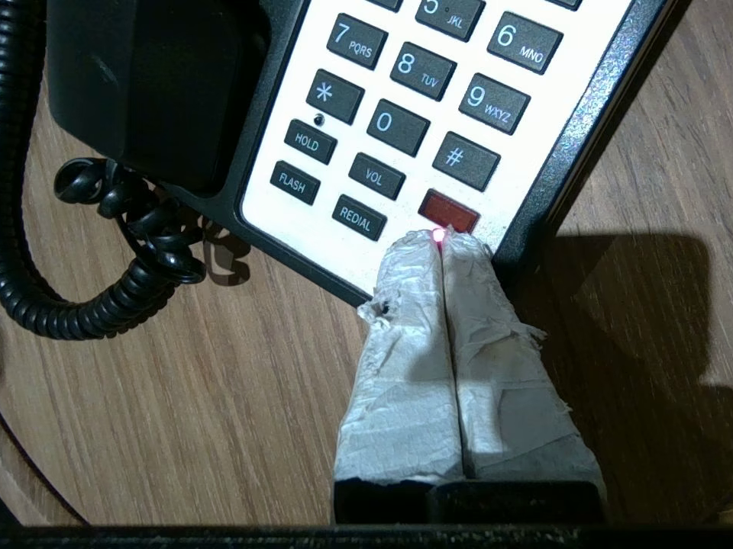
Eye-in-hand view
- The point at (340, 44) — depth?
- 5.2 in.
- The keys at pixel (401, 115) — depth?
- 5.0 in.
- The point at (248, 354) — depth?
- 7.6 in.
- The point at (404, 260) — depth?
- 4.1 in.
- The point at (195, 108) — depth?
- 5.4 in.
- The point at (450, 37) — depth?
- 4.7 in.
